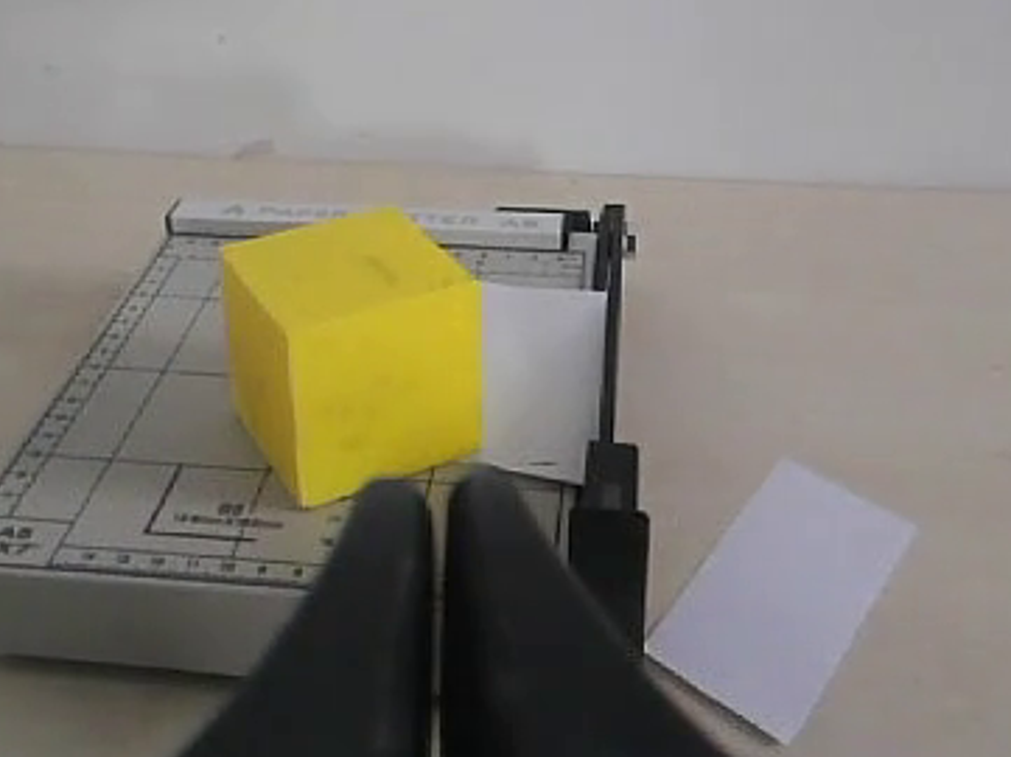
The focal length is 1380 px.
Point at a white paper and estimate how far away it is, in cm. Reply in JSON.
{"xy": [768, 615], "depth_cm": 41.7}
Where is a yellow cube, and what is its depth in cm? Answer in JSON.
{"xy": [351, 312], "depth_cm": 39.1}
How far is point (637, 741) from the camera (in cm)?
7.7
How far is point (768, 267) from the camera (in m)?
0.611
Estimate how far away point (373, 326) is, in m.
0.394
